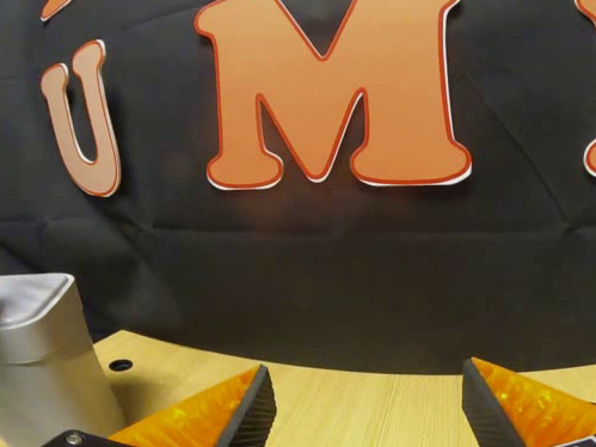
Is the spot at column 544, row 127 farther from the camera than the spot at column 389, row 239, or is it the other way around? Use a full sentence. Of the spot at column 544, row 127 and the spot at column 389, row 239, the one farther from the camera is the spot at column 389, row 239.
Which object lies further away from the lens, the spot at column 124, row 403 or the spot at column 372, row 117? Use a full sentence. In this photo, of the spot at column 124, row 403 and the spot at column 372, row 117, the more distant one is the spot at column 124, row 403.
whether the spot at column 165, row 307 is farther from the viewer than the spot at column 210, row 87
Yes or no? yes
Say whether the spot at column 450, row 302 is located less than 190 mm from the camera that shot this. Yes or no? no
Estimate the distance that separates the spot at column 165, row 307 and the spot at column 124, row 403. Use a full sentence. The straight-line distance between the spot at column 165, row 307 and the spot at column 124, row 403 is 228 mm.
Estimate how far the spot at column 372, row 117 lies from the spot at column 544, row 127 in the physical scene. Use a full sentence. The segment joining the spot at column 544, row 127 and the spot at column 372, row 117 has a length of 206 mm.
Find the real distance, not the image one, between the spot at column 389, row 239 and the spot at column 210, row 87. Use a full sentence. Taking depth into account, the spot at column 389, row 239 and the spot at column 210, row 87 are 337 mm apart.
